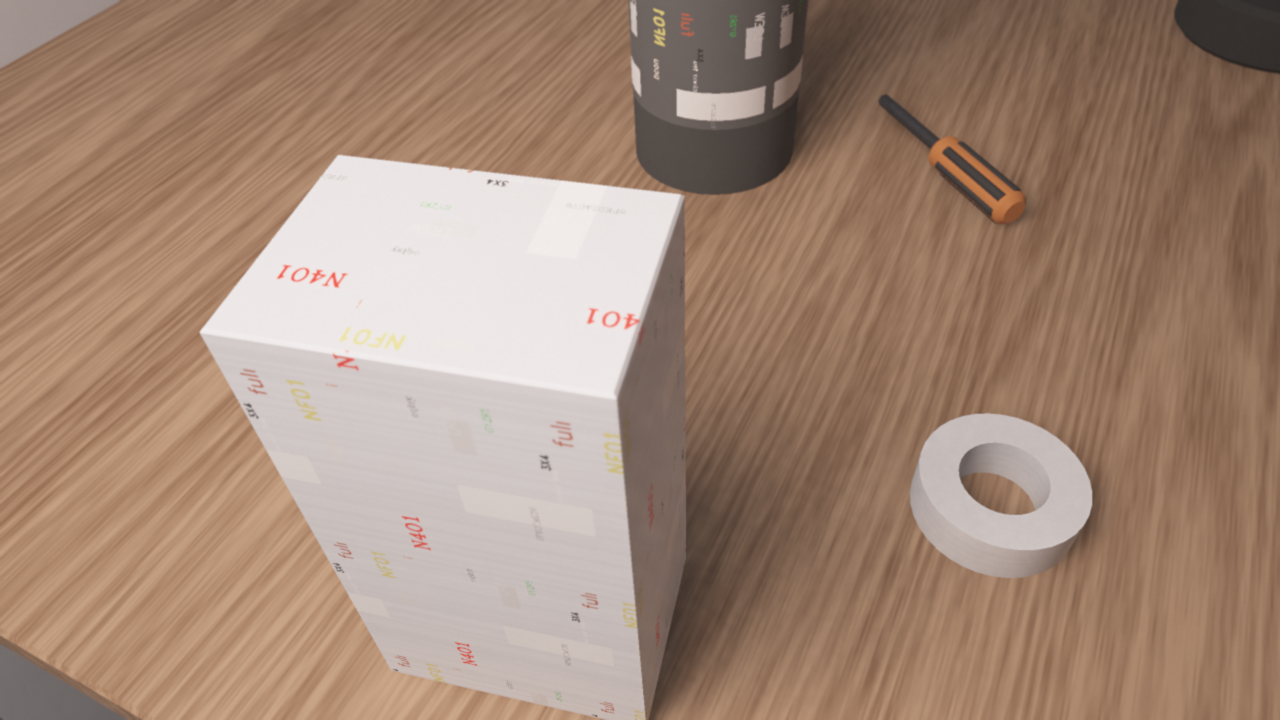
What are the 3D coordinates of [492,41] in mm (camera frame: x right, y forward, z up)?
(-98, 601, 211)

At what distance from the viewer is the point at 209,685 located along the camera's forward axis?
1.013ft

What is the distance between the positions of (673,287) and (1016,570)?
0.186 m

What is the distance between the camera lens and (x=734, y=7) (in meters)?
0.405

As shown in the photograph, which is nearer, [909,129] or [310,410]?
[310,410]

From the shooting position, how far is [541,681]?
284 mm

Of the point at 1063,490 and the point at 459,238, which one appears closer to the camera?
the point at 459,238

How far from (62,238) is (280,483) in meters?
0.226

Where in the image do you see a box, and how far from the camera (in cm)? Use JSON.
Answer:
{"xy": [481, 419], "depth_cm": 18.7}

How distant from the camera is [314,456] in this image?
0.214 metres

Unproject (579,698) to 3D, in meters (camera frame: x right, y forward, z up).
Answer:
(-0.019, 0.287, -0.107)

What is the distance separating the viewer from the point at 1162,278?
425mm

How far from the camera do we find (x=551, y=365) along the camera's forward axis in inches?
6.96

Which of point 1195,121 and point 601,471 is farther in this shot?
point 1195,121

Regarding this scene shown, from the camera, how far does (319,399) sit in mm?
196

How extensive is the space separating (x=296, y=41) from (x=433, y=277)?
49.7 cm

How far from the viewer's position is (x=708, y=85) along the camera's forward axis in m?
0.434

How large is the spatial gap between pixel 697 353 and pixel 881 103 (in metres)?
0.212
